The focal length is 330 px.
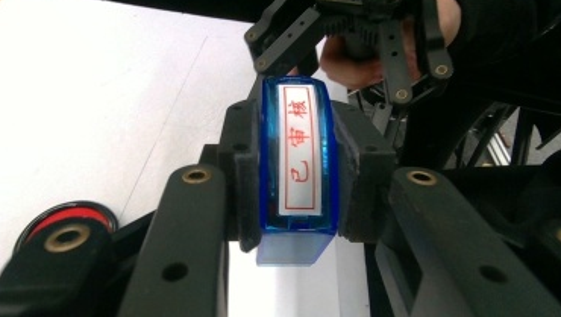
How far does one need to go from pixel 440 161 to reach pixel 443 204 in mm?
420

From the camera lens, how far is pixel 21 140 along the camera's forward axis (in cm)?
29.5

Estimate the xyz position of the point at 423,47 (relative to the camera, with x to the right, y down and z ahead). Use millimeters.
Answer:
(74, -57, 173)

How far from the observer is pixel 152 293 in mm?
49

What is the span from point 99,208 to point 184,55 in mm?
245

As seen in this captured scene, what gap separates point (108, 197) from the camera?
269mm

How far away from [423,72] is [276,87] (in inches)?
4.01

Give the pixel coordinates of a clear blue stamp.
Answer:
(297,129)

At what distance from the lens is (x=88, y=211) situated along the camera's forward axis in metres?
0.244

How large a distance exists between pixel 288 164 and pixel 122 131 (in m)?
0.277

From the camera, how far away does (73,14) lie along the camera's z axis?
45.2cm

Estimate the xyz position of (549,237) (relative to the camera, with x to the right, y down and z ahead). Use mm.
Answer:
(51, 15, 64)

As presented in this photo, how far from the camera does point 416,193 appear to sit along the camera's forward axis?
7.4 cm

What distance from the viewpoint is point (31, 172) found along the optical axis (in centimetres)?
27.4

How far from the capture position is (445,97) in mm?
381

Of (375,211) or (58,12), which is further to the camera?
(58,12)

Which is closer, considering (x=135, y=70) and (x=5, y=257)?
(x=5, y=257)

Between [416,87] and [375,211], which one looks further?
[416,87]
